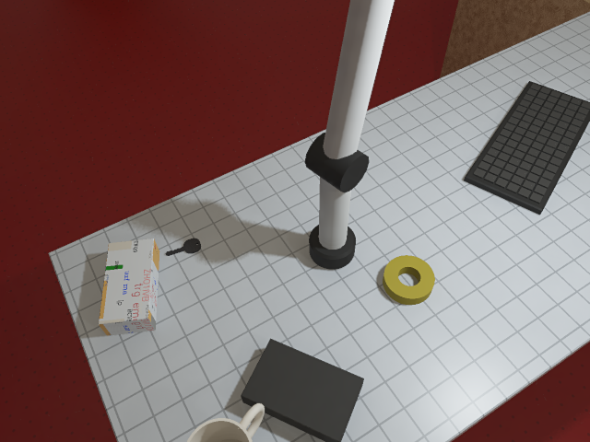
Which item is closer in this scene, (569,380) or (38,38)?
(569,380)

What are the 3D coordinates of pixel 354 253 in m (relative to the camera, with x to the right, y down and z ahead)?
(0.090, 0.049, 0.761)

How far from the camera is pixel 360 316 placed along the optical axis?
2.318ft

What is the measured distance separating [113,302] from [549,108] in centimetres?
82.0

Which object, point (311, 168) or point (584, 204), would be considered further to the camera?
point (584, 204)

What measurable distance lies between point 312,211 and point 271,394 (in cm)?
31.2

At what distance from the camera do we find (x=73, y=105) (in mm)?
2174

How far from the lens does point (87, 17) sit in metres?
2.584

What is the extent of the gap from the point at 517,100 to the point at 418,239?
0.380 metres

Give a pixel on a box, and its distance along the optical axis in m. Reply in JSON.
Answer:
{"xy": [130, 287], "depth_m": 0.701}

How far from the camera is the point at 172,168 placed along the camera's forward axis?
193.7 centimetres

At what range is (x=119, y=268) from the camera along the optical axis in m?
0.720

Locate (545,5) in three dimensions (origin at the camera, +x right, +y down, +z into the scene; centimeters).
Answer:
(75.0, -64.5, 151.0)

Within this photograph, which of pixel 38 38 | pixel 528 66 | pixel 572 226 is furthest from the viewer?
pixel 38 38

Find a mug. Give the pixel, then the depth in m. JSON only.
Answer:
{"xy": [230, 428], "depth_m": 0.570}

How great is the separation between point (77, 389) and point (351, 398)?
1102 millimetres

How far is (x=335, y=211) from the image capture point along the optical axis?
660 mm

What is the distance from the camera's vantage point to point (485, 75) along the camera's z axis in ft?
3.335

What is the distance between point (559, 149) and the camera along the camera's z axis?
0.865 meters
